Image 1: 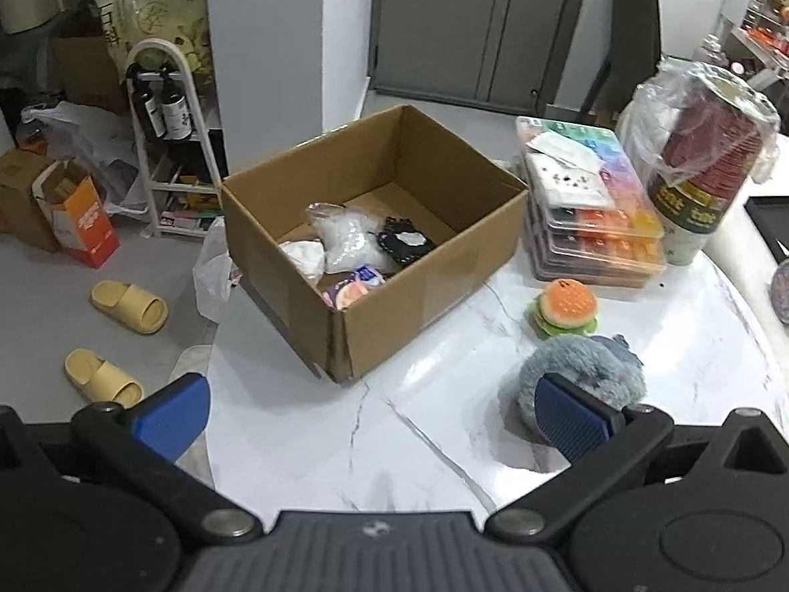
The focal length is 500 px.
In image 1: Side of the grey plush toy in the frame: right.
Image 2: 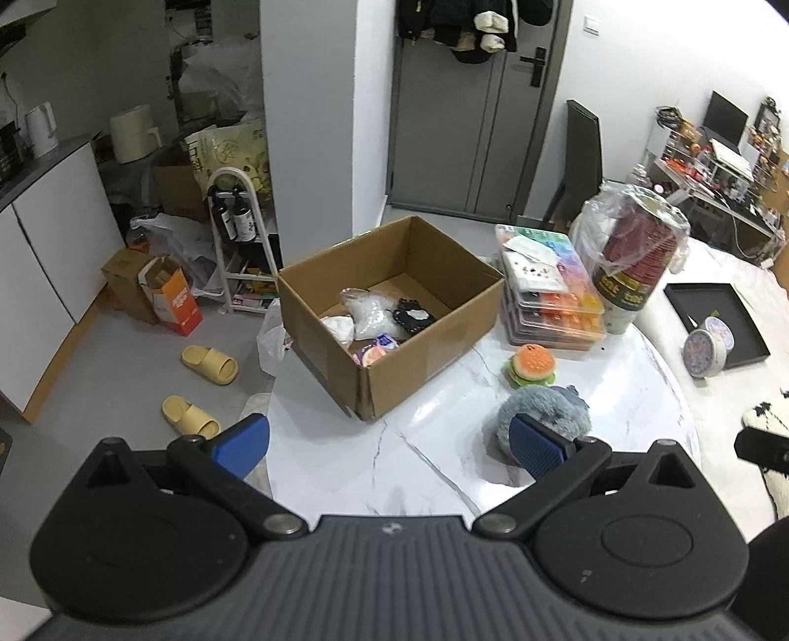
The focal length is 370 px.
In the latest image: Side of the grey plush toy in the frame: right.
